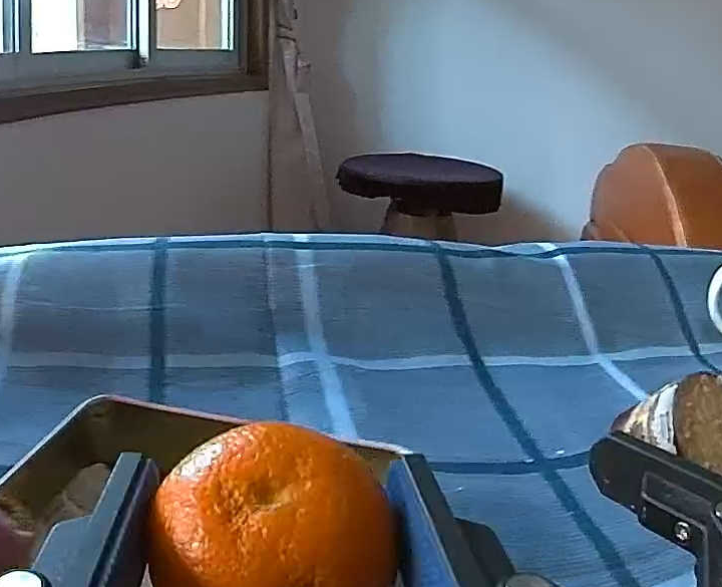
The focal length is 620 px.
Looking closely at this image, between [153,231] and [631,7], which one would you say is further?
[631,7]

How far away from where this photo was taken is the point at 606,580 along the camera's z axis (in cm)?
23.4

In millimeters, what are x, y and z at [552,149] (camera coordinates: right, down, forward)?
(813, -599, 2460)

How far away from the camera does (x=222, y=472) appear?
0.10 meters

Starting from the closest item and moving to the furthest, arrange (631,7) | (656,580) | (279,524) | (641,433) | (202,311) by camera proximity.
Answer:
1. (279,524)
2. (641,433)
3. (656,580)
4. (202,311)
5. (631,7)

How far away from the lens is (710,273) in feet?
1.66

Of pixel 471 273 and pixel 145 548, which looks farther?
pixel 471 273

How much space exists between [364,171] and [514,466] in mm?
1927

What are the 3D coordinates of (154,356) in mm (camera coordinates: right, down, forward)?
(-127, 39, 367)

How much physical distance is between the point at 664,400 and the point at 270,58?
2466 mm

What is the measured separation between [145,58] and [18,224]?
753 mm

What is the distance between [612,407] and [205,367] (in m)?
0.26

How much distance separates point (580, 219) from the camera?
2.51 meters

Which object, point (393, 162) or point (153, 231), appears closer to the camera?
point (153, 231)

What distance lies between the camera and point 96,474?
0.866 ft

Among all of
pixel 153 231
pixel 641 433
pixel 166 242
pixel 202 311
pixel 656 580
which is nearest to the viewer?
pixel 641 433

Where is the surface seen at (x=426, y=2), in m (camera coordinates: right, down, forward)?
(0.311, -1.223, 2.403)

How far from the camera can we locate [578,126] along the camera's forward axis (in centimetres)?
239.5

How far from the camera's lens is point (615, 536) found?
0.26 meters

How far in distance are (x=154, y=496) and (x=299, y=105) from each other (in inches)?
97.01

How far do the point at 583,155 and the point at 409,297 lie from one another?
2.26 metres

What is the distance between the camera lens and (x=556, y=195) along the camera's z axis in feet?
8.26

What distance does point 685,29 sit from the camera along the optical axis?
2111 mm
